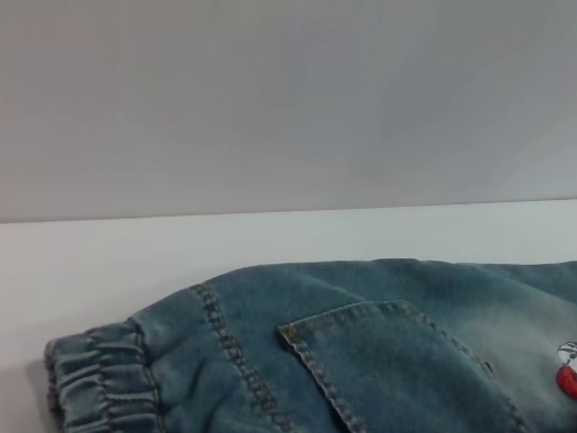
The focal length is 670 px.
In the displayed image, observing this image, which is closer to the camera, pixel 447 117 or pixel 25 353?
pixel 25 353

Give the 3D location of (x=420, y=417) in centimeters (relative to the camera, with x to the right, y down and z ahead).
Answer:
(8.2, 12.6, 41.9)

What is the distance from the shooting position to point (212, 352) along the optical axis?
391 millimetres

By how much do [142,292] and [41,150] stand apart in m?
0.11

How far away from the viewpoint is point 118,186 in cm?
46.1

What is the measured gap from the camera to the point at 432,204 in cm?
65.7

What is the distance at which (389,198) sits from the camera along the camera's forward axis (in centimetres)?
61.5

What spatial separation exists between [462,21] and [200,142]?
196 mm

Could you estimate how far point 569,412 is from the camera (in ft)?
1.56

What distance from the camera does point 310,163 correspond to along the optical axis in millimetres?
527

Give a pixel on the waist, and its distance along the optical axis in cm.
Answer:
[107,396], 33.7 cm

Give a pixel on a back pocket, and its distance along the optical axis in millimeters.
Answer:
(401, 385), 434 millimeters

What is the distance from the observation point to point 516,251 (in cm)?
65.3

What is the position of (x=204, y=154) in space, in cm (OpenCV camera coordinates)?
(-5.9, -4.4, 47.2)

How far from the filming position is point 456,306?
1.720ft

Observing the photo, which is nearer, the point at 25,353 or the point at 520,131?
the point at 25,353

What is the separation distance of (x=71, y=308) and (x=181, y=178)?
128mm

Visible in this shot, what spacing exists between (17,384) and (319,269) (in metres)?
0.22

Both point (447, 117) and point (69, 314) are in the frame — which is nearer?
point (69, 314)
